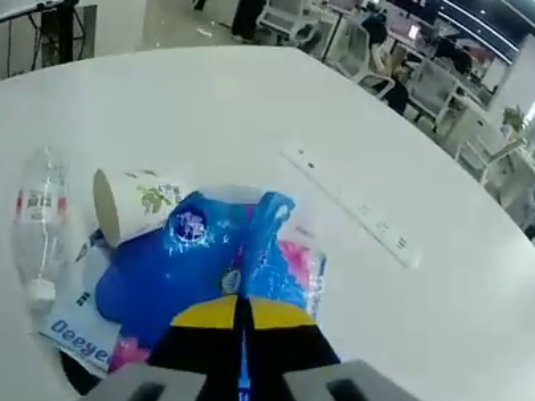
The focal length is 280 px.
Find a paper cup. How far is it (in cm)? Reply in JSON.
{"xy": [135, 203], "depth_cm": 22.0}
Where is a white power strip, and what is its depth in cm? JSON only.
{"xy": [297, 156], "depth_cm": 46.0}
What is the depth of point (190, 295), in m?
0.126
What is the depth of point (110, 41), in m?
1.731
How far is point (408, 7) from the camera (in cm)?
217.7
